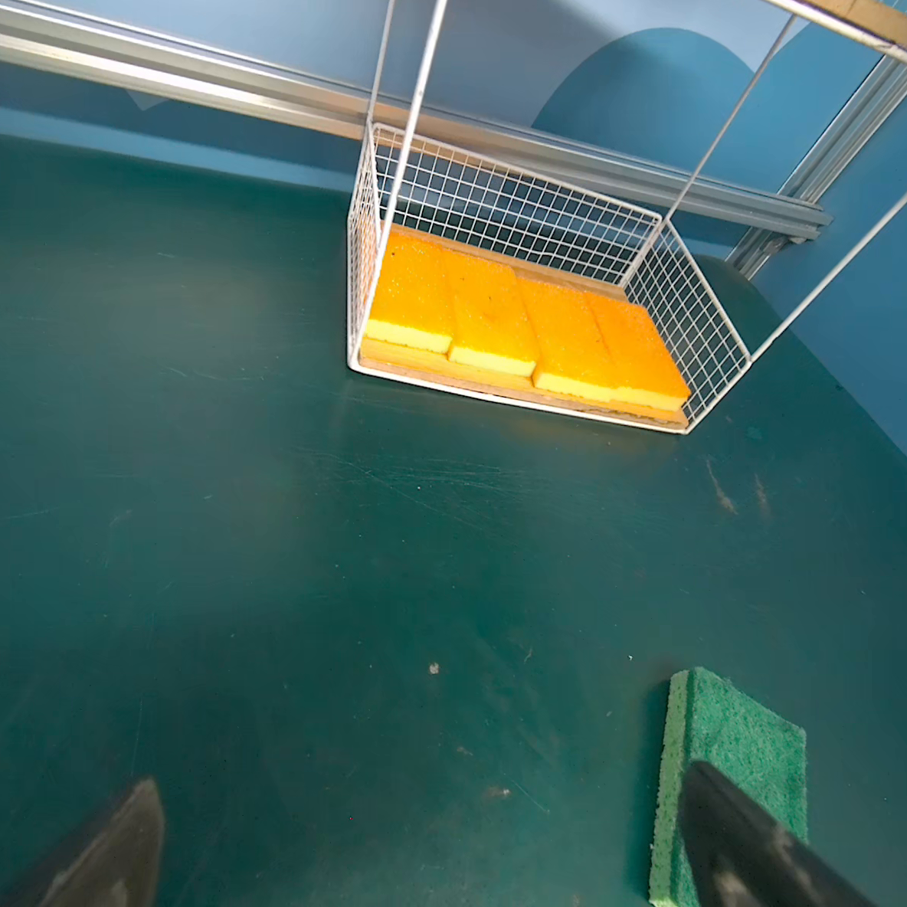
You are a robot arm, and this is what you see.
In the left-right direction, the rectangular dark-green-on-pale-green sponge is displaced from the claw by 16.3 cm to the right.
Moving straight along its axis, the tool tip reaches the level of the rectangular dark-green-on-pale-green sponge after 12.3 cm.
